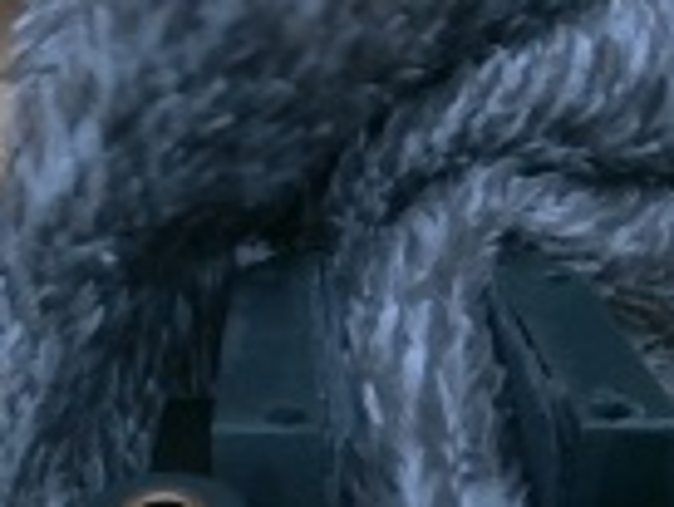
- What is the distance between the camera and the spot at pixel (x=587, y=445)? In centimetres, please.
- The camera is 7.2 cm from the spot at pixel (x=587, y=445).
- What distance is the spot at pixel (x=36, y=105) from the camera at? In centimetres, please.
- Looks like 8.2 cm.
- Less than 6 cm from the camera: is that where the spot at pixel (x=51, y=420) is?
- No.
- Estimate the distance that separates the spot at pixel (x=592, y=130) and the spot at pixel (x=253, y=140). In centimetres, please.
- Estimated: 2.8 cm.
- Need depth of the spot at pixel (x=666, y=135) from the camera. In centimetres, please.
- The depth is 9.0 cm.
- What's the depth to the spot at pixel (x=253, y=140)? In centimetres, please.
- Maybe 8.4 cm.
